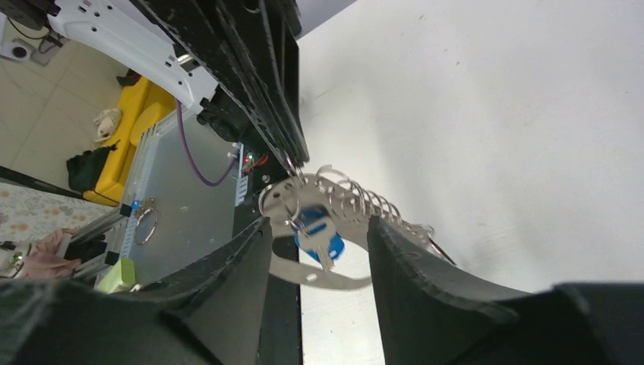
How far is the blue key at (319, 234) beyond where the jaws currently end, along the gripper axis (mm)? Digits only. 16
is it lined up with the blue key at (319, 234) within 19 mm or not No
